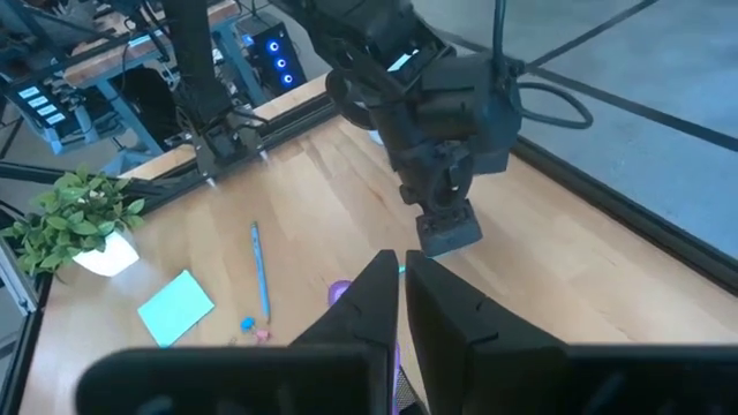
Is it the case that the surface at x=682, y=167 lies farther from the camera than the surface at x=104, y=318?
Yep.
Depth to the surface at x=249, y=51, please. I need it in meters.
Roughly 2.5 m.
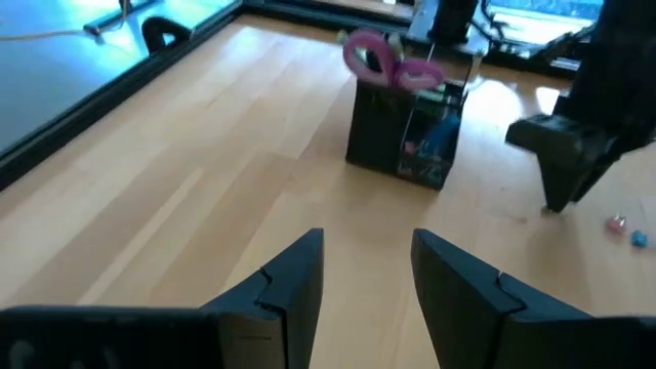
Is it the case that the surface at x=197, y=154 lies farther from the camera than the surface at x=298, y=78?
Nope.
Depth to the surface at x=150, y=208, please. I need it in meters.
Roughly 0.3 m.
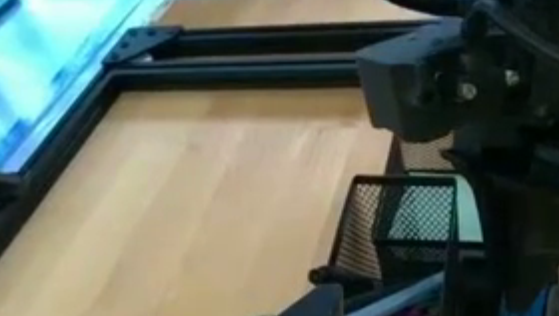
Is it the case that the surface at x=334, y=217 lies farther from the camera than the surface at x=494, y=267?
Yep.
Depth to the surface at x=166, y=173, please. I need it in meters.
Roughly 0.5 m.
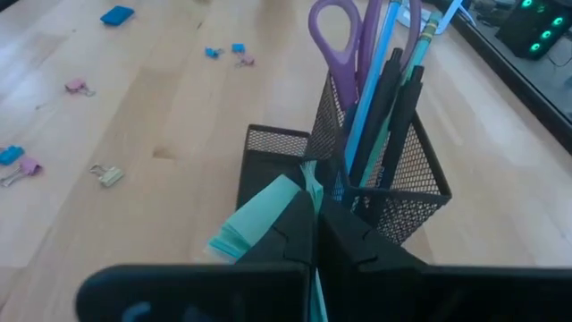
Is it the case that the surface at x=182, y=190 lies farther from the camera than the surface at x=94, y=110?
Nope.
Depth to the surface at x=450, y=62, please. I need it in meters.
Roughly 0.5 m.
